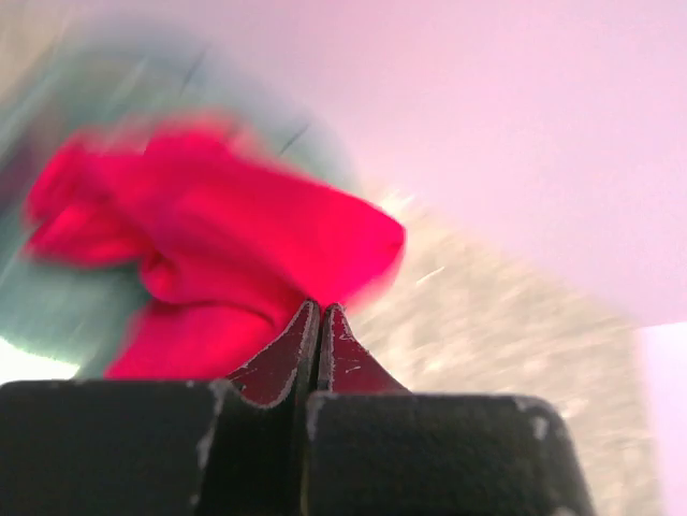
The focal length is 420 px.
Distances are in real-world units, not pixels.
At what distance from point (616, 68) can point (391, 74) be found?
0.617 ft

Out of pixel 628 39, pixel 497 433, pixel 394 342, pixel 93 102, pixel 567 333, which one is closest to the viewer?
pixel 497 433

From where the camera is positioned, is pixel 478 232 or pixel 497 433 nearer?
pixel 497 433

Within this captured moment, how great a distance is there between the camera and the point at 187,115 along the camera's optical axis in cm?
40.4

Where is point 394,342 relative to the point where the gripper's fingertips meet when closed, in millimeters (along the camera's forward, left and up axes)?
(334, -66, -76)

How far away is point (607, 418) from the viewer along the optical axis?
0.711 metres

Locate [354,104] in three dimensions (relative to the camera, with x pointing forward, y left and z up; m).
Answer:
(0.425, -0.013, 0.158)

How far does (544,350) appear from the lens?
0.652m

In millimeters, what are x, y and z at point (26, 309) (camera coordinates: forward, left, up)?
(296, 225, -34)

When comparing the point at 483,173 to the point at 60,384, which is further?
the point at 483,173

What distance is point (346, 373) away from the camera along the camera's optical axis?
84 mm

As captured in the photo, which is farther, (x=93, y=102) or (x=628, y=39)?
(x=93, y=102)

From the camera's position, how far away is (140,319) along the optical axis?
32.6 centimetres

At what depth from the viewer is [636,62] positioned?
34.0 cm

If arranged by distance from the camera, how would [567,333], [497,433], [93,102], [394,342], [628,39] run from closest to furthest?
[497,433], [628,39], [93,102], [394,342], [567,333]

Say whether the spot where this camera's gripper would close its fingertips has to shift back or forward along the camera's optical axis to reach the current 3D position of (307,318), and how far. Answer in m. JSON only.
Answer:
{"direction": "back", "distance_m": 0.026}

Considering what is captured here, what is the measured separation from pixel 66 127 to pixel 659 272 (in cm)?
80.8

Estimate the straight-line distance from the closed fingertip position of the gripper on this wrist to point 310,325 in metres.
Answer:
0.032

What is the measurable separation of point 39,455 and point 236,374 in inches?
2.11

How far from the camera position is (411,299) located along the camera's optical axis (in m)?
0.515

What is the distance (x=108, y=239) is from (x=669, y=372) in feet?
3.260

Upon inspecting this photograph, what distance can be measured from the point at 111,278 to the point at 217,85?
7.73 inches

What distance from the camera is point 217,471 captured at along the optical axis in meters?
0.037

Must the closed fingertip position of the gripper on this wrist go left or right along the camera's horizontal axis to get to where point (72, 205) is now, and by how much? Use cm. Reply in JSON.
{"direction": "left", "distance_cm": 18.6}

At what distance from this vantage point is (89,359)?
310 mm

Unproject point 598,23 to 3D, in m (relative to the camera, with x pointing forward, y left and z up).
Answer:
(0.315, -0.194, 0.180)

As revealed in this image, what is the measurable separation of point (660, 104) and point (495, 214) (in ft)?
0.743
